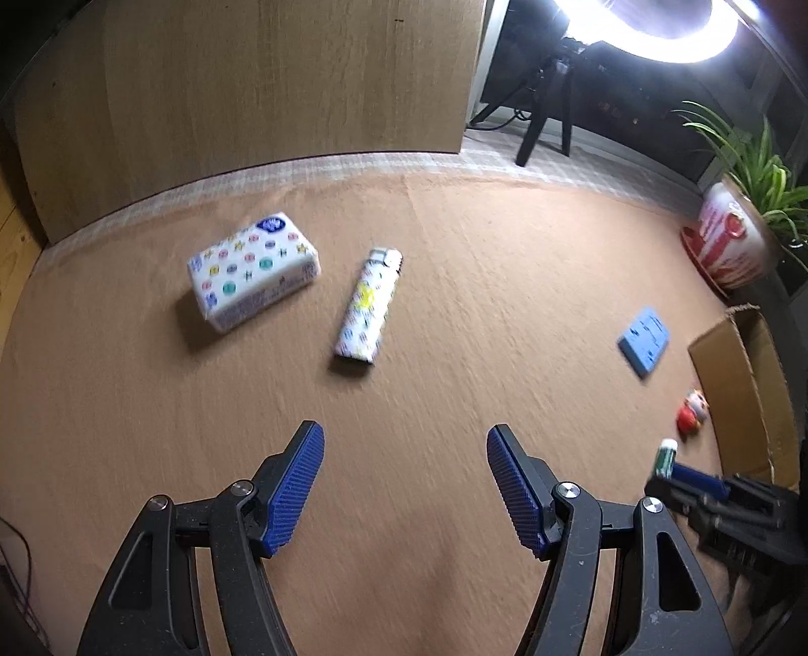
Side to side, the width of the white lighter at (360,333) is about 0.022 meters.
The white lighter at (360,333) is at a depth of 0.170 meters.
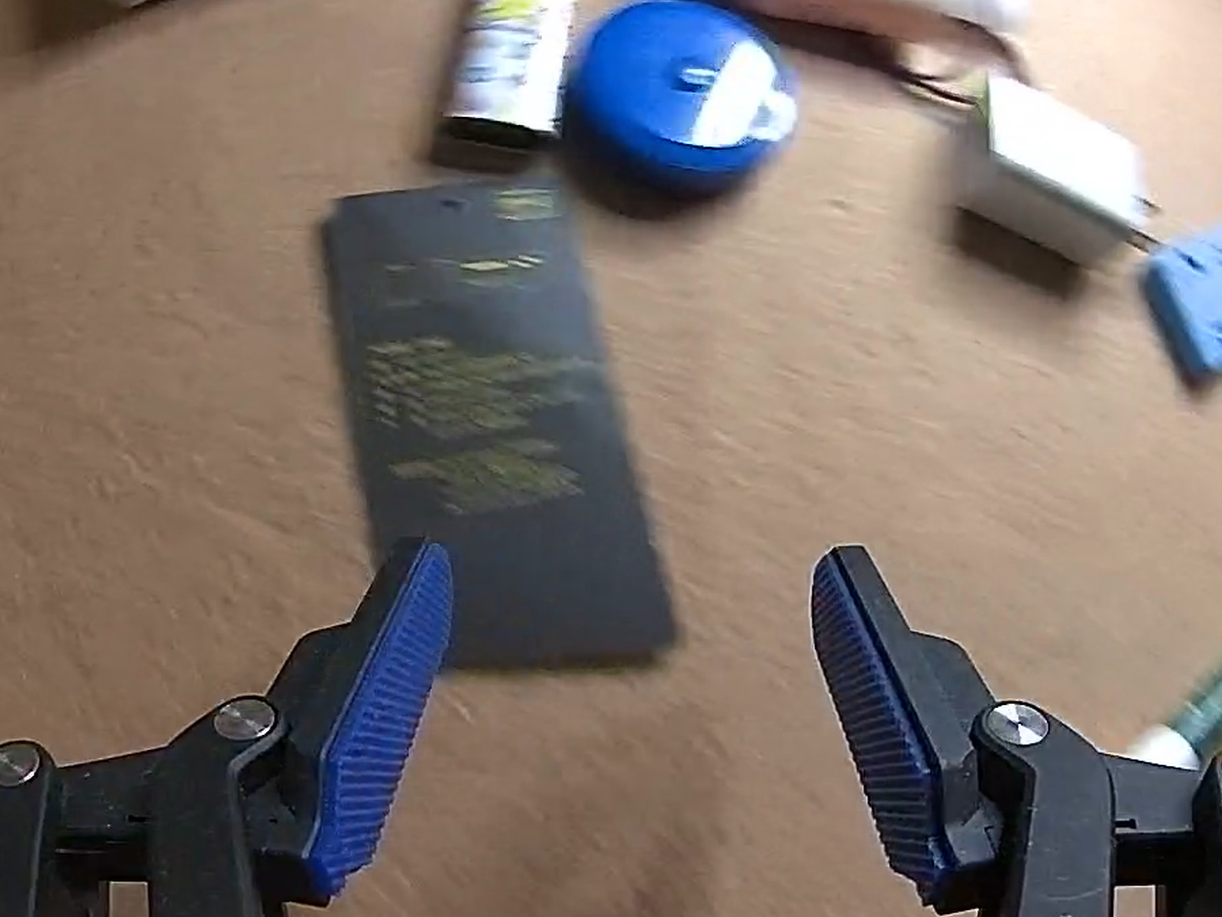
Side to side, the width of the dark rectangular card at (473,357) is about 0.050 meters.
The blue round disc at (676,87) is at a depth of 0.179 meters.
